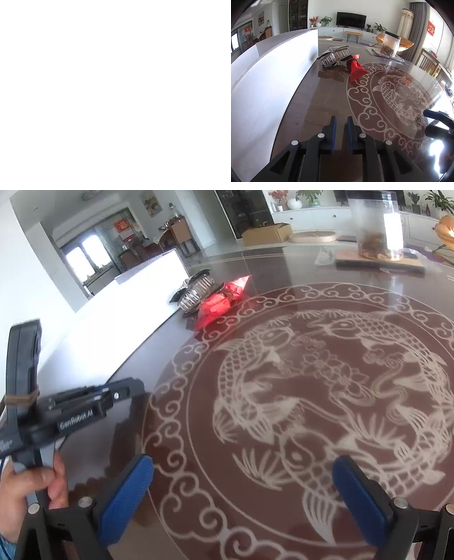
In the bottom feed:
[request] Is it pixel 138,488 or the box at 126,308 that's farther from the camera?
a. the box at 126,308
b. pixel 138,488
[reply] a
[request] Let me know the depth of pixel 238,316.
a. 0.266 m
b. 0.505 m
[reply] a
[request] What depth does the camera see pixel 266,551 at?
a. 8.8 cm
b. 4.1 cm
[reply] a
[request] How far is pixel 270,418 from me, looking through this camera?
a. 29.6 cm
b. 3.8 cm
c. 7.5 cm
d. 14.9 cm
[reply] d
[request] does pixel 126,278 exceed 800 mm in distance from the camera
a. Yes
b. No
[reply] b
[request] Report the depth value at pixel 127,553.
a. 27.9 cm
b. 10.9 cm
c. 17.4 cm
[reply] b
